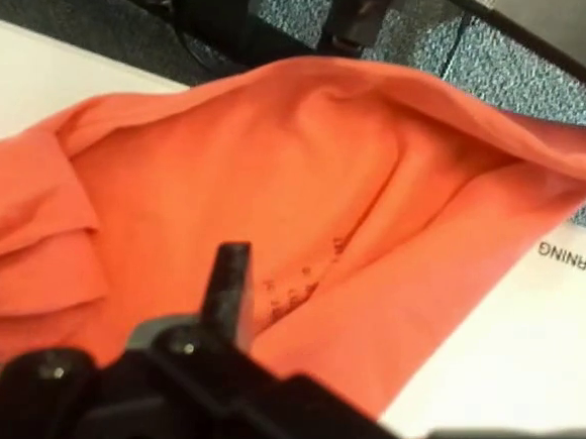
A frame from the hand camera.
Depth estimate for the shirt at pixel column 181, row 209, please. Answer in inches. A rough figure will do.

14

The shirt at pixel column 181, row 209 is how far from the point at column 1, row 307, in inches? A rough figure will do.

3

Distance of the point at column 290, row 100 relative to the point at column 340, row 354, in inches? A rough figure will do.

5

Let me know the depth of the point at column 290, row 100. Answer in inches. A rough figure will do.

14

What's the distance between the point at column 348, row 230 and the point at column 225, row 209, in inches? A rough figure will do.

2

Looking at this photo, what's the depth of the point at column 1, row 307, in inches? A rough figure will do.

12

Compute the depth of the point at column 348, row 230 in camera coordinates. Answer in inches. A rough figure will do.

14

